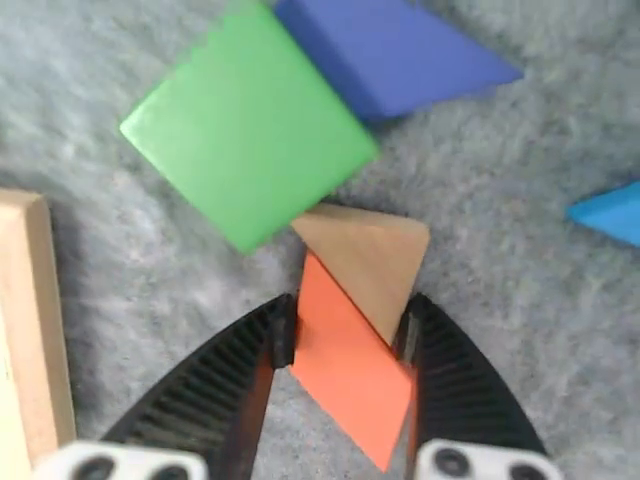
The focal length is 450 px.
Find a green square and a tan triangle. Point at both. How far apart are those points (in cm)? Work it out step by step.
Green square: pixel (250, 124), depth ≈ 8.1 cm
Tan triangle: pixel (366, 254), depth ≈ 10.1 cm
Gap across the image ≈ 3.3 cm
Depth gap = 10.1 - 8.1 = 2.0 cm
Straight-line distance = sqrt(gap across the image^2 + depth gap^2) = sqrt(3.3^2 + 2.0^2) = 3.9 cm
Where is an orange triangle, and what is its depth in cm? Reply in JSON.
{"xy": [351, 369], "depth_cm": 11.3}
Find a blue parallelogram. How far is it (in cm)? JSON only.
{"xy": [391, 51], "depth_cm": 8.3}
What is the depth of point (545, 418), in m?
0.129
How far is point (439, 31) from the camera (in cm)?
8.1
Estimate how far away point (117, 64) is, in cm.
9.3
